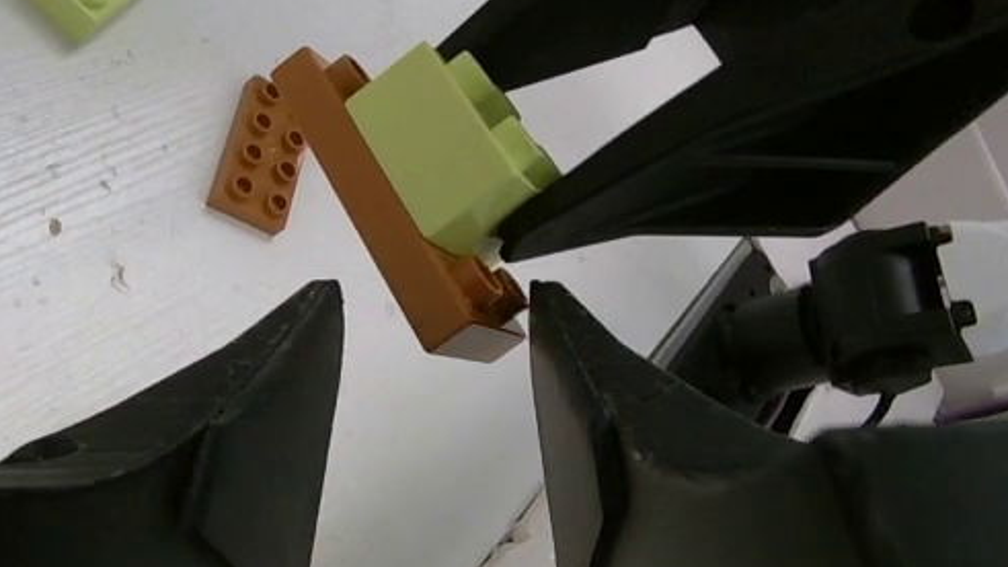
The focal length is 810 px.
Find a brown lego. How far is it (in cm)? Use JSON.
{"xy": [462, 305], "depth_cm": 13.1}
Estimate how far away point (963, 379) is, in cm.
76.3
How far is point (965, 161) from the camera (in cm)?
69.3
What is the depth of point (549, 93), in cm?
50.6
